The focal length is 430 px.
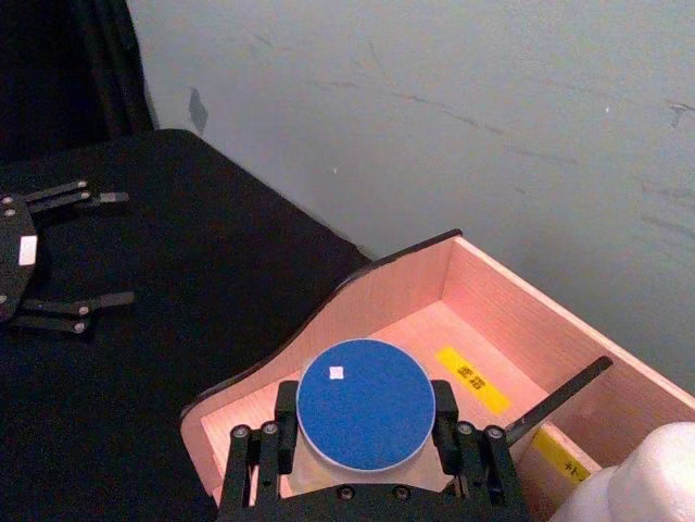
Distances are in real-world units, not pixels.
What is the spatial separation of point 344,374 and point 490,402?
125mm

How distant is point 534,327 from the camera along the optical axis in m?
0.233

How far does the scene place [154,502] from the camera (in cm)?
26.9

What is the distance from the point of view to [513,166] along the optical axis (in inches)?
11.60

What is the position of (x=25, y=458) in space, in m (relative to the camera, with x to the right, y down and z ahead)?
(-0.217, 0.134, 0.288)

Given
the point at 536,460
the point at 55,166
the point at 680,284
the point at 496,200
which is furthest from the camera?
the point at 55,166

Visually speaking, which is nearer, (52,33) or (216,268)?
(216,268)

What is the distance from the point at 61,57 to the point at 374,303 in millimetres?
775

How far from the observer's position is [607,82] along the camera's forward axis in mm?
230

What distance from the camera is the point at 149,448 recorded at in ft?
0.970

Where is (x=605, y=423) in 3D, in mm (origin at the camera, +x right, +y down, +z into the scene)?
(132, 82, 215)

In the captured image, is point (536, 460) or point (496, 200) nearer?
point (536, 460)

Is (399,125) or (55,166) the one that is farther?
(55,166)

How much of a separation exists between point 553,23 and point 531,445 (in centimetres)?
22.4

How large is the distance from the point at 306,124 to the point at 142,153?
1.078 feet

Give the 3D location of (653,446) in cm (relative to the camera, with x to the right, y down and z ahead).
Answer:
(7.7, 4.6, 10.6)

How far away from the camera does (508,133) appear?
0.287m

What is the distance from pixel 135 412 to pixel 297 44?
36.2 cm

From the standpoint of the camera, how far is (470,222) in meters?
0.345

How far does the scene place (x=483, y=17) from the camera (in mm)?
268

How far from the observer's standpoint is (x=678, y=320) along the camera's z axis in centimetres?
25.2

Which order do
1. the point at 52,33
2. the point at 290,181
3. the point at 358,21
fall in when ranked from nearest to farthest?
the point at 358,21
the point at 290,181
the point at 52,33

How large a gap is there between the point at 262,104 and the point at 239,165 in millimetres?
135
